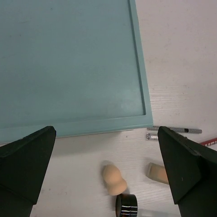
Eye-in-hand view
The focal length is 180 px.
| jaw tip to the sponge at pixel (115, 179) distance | 8 inches |
